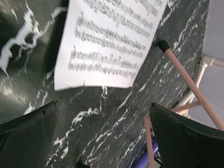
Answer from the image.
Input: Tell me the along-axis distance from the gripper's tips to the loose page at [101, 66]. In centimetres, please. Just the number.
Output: 9.7
